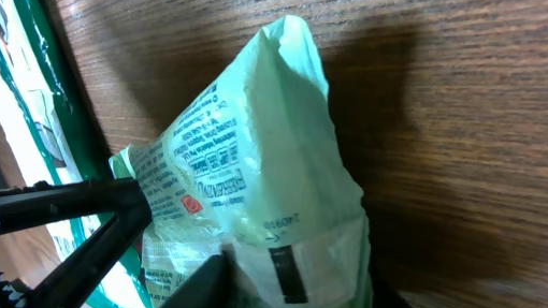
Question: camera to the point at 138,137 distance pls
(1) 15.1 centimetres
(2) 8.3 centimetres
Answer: 1

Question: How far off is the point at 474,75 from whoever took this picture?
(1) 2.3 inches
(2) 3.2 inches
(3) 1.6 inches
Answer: 1

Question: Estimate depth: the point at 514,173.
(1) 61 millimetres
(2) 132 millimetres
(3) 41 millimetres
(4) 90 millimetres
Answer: 1

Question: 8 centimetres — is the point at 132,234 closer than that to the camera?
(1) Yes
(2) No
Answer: 2

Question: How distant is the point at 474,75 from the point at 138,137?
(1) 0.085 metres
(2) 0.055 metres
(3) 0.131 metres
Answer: 3

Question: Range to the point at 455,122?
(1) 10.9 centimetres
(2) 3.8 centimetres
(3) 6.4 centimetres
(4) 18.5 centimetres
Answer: 3

